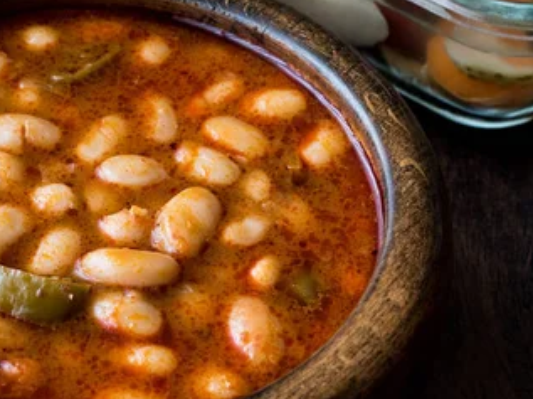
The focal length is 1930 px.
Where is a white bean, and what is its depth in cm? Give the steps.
Location: (126, 268)
Edges: (74, 266), (179, 270)
Span in the image = sqrt((179 - 74)^2 + (270 - 266)^2) = 105 px
Actual span: about 2.2 cm
Depth = focal length * actual span / span in the image = 1930 * 2.2 / 105 = 40.4 cm
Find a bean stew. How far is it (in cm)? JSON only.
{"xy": [81, 221], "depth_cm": 42.4}
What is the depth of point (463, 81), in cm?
50.5
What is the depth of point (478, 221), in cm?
49.7
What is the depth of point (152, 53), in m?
0.461
